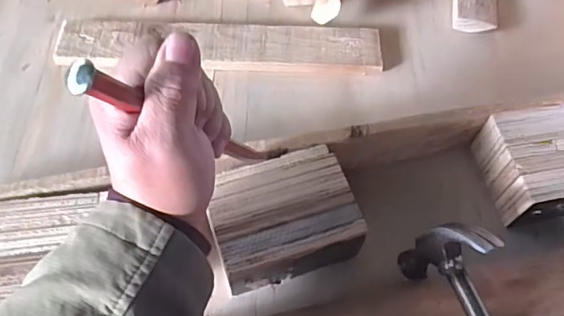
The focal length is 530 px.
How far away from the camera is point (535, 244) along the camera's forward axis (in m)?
0.480

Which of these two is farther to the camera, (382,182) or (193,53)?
(382,182)

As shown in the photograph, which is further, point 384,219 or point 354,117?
point 354,117

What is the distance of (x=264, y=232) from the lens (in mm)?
421

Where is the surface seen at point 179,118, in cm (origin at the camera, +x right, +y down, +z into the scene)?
(-5.6, -2.1, 28.6)

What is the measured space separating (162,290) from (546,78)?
0.492m

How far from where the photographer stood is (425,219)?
1.634ft

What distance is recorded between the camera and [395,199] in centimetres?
51.2

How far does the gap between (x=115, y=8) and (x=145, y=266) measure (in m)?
0.444

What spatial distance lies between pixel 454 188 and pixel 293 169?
0.172 m

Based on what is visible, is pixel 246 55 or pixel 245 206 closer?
pixel 245 206

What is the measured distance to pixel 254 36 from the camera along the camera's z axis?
1.951ft

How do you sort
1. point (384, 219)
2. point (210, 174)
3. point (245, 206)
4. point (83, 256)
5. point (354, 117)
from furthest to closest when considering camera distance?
point (354, 117)
point (384, 219)
point (245, 206)
point (210, 174)
point (83, 256)

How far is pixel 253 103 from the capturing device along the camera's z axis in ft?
1.848

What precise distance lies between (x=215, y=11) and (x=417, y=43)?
24.3cm

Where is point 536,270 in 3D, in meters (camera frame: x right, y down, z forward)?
(0.219, 0.097, 0.453)

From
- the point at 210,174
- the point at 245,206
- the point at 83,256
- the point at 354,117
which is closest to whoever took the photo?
the point at 83,256

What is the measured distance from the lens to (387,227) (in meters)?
0.495

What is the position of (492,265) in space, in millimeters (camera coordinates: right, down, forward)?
(184, 94, 460)

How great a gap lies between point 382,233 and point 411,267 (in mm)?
56

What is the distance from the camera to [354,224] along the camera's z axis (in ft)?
1.409

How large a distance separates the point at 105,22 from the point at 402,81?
1.120 ft

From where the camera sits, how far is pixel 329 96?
569mm
